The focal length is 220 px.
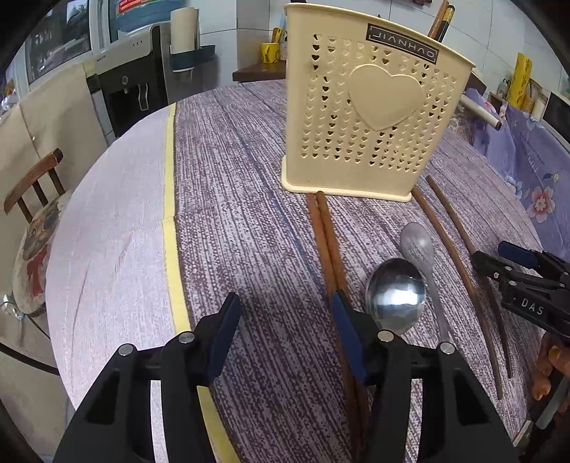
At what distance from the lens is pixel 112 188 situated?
0.621ft

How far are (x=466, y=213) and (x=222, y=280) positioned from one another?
272mm

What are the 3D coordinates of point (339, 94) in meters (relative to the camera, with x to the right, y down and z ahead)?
(0.035, -0.095, 0.117)

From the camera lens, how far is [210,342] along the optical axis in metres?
0.07

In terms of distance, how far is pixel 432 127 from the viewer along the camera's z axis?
0.13 m

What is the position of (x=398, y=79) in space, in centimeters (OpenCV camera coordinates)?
(7.4, -10.4, 10.0)

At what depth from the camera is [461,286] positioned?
13.8cm

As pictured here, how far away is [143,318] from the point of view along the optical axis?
11.5cm

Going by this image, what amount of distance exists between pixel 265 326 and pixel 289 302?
21mm

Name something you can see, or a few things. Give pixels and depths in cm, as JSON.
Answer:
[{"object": "dull spoon", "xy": [417, 246], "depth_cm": 14.7}, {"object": "cream utensil holder", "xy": [371, 118], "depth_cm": 12.8}, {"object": "shiny spoon", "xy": [395, 294], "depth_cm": 11.4}]

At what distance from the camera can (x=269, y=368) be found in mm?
106

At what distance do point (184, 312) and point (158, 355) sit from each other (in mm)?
56

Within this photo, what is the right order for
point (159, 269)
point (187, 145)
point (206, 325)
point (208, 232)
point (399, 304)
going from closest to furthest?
point (206, 325)
point (399, 304)
point (159, 269)
point (208, 232)
point (187, 145)

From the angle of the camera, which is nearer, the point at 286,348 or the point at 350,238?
the point at 286,348

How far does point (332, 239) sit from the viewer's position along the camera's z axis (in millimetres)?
157

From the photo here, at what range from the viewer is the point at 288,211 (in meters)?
0.18

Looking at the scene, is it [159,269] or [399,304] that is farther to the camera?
[159,269]

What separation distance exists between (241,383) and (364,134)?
0.596ft
